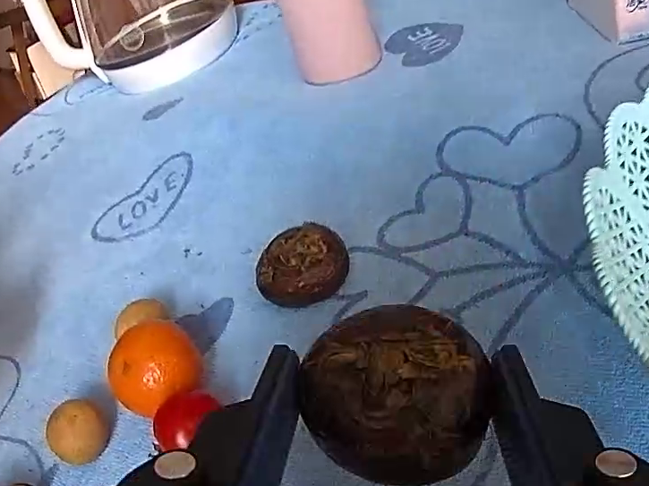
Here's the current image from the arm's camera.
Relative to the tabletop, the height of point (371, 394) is 75 millimeters.
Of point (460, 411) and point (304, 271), point (304, 271) is lower.
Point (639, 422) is 0 millimeters above the tabletop.
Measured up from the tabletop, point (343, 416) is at 72 millimeters.
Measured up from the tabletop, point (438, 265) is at 0 millimeters.
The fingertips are 58 millimeters off the tabletop.
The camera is 170 millimeters above the tabletop.
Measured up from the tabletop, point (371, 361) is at 78 millimeters.
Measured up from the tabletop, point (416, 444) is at 68 millimeters.
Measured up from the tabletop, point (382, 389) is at 76 millimeters.
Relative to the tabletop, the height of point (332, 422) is 71 millimeters.
